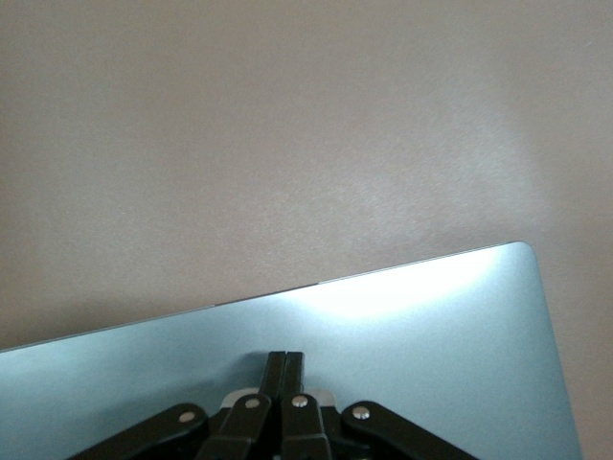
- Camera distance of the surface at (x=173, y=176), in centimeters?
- 20 cm
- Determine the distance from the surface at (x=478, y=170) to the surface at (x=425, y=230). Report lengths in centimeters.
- 5 cm
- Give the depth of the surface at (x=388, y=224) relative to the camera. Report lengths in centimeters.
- 21 cm
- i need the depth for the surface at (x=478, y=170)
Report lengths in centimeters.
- 22 cm
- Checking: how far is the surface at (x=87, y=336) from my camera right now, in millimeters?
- 178 mm
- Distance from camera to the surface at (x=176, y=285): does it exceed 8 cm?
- yes
